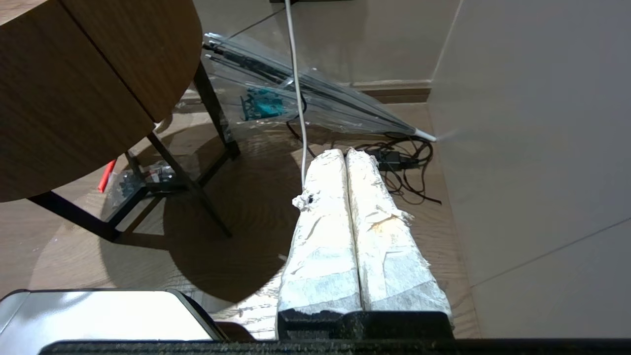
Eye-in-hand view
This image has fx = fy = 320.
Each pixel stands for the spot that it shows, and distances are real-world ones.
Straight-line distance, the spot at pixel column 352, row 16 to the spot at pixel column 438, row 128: 34.8 cm.
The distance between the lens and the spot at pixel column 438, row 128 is 80.6 cm.
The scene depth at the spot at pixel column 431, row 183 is 78.1 cm.
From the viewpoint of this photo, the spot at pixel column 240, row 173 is 82.0 cm away.
